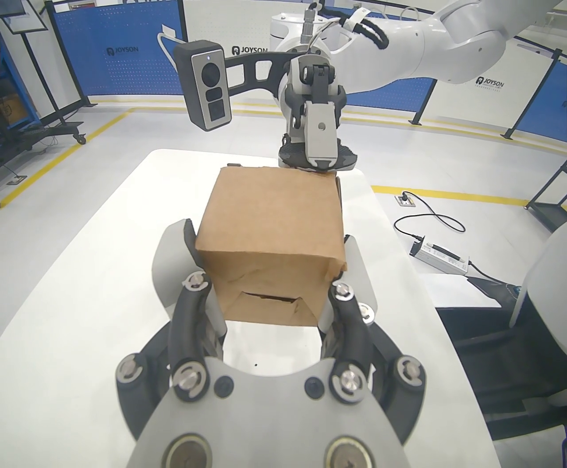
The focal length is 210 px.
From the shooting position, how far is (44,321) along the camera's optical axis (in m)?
0.251

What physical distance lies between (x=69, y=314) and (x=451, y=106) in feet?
12.824

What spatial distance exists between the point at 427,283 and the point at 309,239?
74.5 cm

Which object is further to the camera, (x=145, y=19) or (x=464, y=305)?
(x=145, y=19)

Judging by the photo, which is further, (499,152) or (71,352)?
(499,152)

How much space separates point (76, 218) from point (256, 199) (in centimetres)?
161.5

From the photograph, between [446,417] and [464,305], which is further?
[464,305]

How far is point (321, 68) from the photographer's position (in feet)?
0.517

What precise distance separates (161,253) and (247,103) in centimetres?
318.3

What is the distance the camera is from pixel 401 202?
5.083ft

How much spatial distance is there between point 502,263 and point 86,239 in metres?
1.907

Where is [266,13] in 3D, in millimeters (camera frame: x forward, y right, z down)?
(2030, -49, -2304)

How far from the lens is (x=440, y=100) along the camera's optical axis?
2.532 m

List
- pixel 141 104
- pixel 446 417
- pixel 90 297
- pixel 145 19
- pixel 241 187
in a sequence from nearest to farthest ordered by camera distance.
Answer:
pixel 241 187 → pixel 446 417 → pixel 90 297 → pixel 145 19 → pixel 141 104

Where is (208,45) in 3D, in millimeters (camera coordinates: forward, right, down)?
(163, -50, -156)

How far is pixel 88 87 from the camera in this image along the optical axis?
2535 millimetres

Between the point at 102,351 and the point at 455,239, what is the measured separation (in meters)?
1.740

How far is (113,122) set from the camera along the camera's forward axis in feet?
7.450

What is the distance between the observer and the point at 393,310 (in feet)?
1.020

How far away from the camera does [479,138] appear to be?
251.8cm

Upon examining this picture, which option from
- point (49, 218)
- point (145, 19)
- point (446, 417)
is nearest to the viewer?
point (446, 417)

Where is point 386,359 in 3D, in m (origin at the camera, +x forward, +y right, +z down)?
(0.070, 0.040, 0.041)

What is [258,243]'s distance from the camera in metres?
0.101
